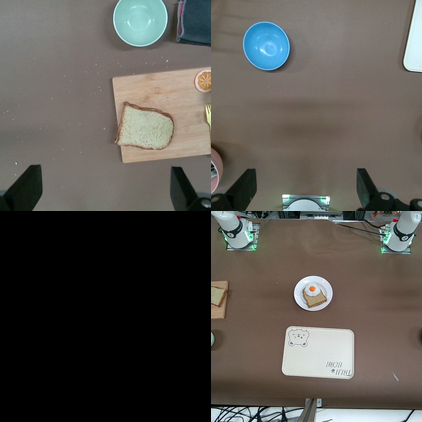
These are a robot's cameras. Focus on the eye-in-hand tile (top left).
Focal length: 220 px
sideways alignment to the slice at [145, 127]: 0.074 meters right
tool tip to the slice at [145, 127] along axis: 0.390 meters
